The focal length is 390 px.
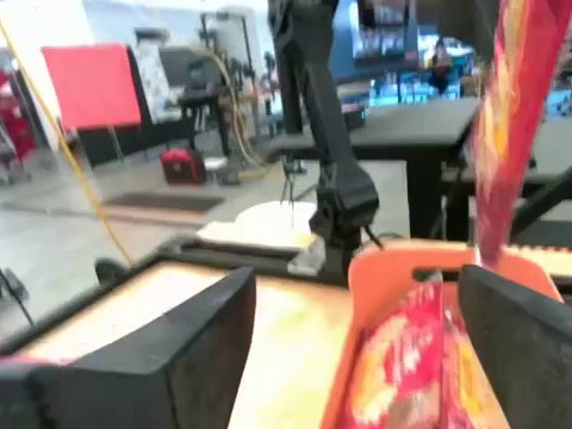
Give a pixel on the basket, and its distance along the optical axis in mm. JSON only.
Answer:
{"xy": [399, 268], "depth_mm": 396}

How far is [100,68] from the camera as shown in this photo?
524.4cm

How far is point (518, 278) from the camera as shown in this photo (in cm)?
35.3

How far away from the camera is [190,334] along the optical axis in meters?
0.068

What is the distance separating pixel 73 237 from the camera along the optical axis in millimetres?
3418

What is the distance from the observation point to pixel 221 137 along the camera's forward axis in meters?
5.018

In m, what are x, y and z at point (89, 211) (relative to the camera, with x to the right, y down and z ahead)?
(-1.945, -0.028, 4.056)

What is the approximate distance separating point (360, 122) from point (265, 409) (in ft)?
2.456

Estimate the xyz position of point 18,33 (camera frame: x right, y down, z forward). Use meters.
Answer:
(-3.166, -2.150, 4.922)

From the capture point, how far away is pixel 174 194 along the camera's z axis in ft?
13.880

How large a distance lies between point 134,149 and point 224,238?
5.353 meters

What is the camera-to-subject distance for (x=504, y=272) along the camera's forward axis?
1.183 ft

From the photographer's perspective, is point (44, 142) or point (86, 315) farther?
point (44, 142)

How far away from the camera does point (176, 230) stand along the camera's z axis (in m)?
3.245

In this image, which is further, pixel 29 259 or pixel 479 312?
pixel 29 259

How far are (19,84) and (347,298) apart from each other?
624.7 centimetres

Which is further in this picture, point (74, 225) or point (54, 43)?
point (54, 43)

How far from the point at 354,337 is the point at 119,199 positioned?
14.440 feet
